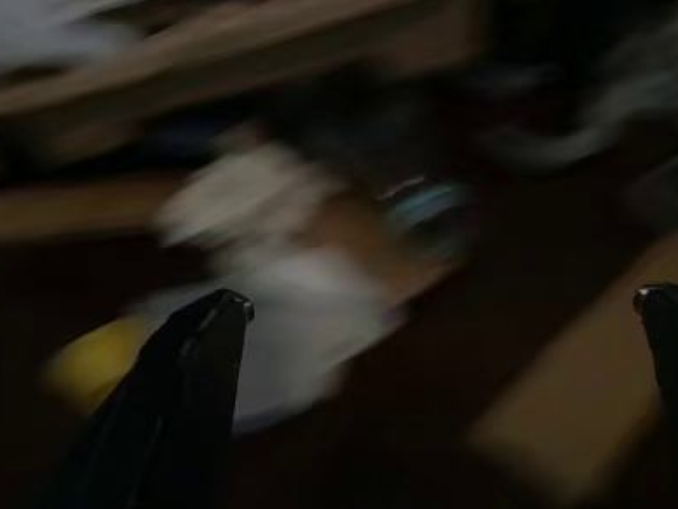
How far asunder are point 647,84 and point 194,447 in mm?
379

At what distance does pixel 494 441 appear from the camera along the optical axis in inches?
8.63

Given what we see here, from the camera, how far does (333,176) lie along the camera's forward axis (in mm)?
334

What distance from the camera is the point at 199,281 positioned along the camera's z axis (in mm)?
306

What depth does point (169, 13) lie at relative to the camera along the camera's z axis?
0.351 metres

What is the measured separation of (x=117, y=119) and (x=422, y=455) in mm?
223

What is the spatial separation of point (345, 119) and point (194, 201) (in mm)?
83

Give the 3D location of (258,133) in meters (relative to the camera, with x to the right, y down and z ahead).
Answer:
(-0.039, -0.060, 0.352)

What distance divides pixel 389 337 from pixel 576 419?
0.070m

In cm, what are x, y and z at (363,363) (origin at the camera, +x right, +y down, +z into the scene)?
(0.9, 3.7, 24.9)

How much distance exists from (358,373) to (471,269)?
0.236 feet

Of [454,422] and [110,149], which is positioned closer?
[454,422]

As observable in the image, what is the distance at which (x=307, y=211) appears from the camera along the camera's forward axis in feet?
1.050

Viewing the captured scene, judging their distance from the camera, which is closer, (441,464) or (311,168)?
(441,464)

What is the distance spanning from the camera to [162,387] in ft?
0.267

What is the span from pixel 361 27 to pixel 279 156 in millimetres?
75

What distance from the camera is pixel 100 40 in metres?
0.325

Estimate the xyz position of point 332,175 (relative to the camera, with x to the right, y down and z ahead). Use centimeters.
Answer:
(-0.3, -3.8, 33.5)

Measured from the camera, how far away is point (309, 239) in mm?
311

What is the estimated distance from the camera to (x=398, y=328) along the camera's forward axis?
262 millimetres

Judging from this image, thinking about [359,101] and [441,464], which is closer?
[441,464]
